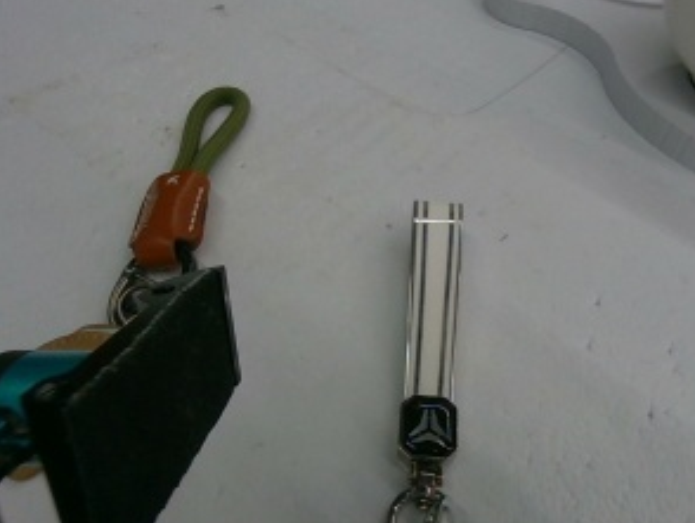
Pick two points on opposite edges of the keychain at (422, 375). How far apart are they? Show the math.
Real span ≈ 1.4 cm
Edge pixels: (405, 374), (452, 378)
Apparent span = √((452 - 405)² + (378 - 374)²) = 47 px
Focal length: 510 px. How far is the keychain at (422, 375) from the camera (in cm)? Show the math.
Distance from the camera = focal length × real span / apparent span = 510 × 1.4 / 47 = 15.2 cm
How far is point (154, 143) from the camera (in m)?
0.217
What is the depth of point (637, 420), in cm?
15.8
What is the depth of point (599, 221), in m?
0.210
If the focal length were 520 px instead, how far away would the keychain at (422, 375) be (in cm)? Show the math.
Distance from the camera = focal length × real span / apparent span = 520 × 1.4 / 47 = 15.5 cm
